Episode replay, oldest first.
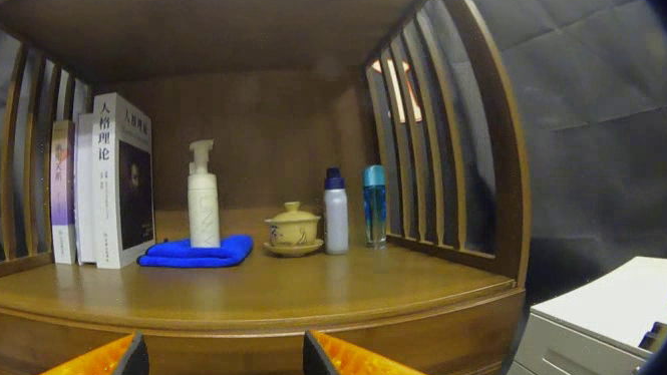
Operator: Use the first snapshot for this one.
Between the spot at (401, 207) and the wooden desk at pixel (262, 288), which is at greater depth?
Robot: The spot at (401, 207) is more distant.
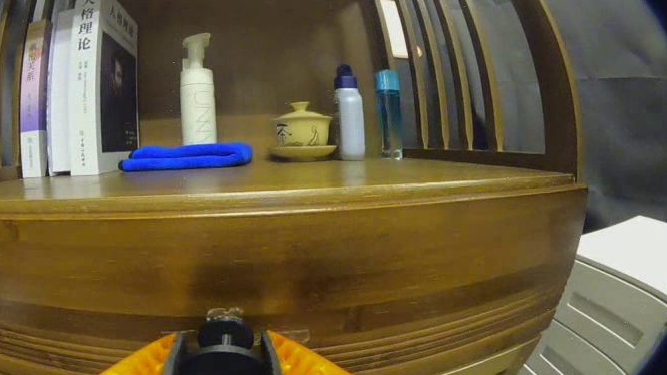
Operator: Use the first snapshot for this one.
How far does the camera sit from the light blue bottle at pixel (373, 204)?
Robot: The light blue bottle at pixel (373, 204) sits about 0.515 meters away.
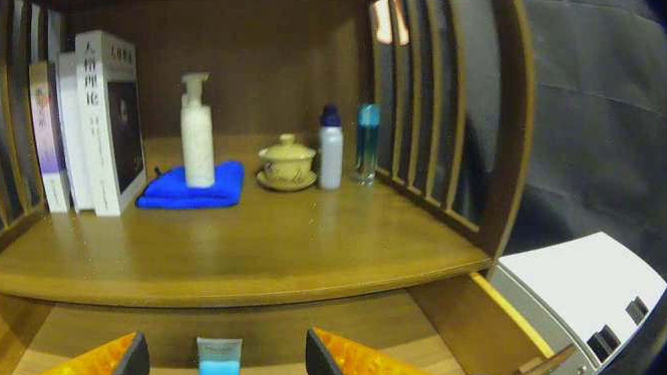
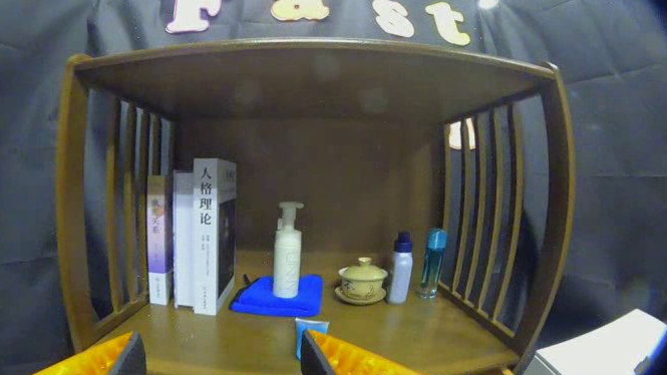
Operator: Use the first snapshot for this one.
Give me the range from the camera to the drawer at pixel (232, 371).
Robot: Roughly 0.187 meters.
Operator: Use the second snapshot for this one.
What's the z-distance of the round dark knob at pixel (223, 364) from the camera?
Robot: It's 0.106 meters away.
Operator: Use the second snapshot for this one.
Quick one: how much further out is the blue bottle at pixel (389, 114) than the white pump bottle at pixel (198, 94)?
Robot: It's 0.103 meters deeper.
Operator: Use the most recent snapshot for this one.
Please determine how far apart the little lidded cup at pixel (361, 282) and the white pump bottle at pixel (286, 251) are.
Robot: Approximately 0.137 meters.
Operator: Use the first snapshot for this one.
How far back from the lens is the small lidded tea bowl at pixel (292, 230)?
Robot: Depth: 0.449 meters.
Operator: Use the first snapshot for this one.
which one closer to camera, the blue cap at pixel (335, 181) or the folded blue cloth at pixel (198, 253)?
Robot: It's the folded blue cloth.
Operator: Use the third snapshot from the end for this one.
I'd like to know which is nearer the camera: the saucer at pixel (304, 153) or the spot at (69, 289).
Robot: the spot at (69, 289)
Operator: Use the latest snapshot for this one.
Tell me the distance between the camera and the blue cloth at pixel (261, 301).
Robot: 0.471 meters, roughly.
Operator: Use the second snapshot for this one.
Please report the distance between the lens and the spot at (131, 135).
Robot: It's about 0.384 meters away.
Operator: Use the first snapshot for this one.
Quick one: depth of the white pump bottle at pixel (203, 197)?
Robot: 0.431 meters.
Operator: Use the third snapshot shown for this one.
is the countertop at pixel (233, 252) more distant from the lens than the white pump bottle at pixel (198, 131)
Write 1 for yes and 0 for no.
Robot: 0
